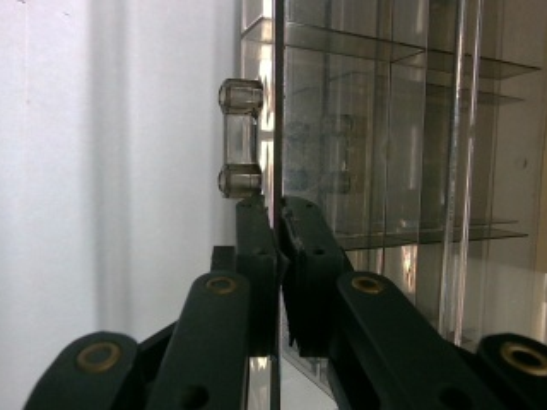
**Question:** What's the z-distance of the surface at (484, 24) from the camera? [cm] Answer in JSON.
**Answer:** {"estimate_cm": 21.4}

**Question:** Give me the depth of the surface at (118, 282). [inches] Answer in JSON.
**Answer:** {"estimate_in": 6.9}

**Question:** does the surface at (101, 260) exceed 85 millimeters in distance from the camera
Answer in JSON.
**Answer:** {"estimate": true}

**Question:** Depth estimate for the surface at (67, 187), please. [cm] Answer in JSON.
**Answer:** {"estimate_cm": 16.1}

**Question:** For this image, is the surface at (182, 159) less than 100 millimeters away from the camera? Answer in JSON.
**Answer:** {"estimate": false}

